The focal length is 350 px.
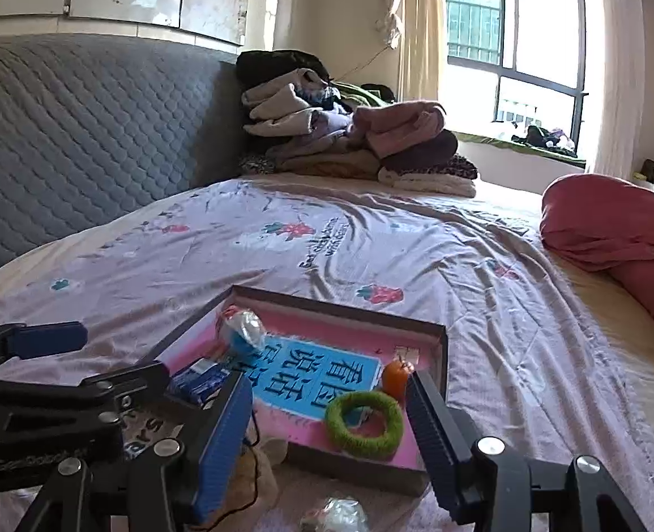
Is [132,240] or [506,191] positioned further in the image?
[506,191]

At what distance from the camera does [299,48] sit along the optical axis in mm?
2363

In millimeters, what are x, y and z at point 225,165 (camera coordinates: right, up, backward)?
(-415, 415, -1339)

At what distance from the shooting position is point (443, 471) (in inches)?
2.90

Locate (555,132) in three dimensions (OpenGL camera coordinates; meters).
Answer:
(2.122, 1.288, -2.570)

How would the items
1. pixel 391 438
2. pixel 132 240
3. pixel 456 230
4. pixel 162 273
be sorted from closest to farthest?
pixel 391 438 → pixel 162 273 → pixel 132 240 → pixel 456 230

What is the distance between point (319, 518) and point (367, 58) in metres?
2.947

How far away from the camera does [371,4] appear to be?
2248mm

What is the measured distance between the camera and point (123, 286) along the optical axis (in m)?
0.499

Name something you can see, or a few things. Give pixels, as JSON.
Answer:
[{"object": "green ring", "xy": [364, 426]}, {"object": "shallow pink-lined box", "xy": [440, 347]}]

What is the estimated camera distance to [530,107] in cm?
277.2

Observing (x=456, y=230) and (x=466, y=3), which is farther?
(x=466, y=3)

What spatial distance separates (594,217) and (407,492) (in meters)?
0.777

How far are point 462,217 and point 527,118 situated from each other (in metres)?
2.897

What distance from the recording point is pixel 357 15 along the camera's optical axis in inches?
91.12

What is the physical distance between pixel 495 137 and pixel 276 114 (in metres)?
2.068

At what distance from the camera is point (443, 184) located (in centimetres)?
121.6

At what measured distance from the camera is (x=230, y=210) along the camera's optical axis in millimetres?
849
